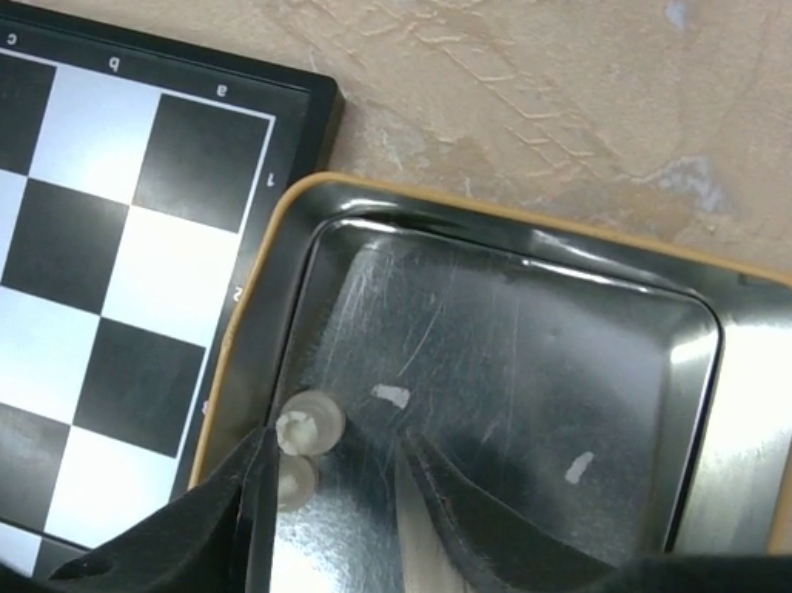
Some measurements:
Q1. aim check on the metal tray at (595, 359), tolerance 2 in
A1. no

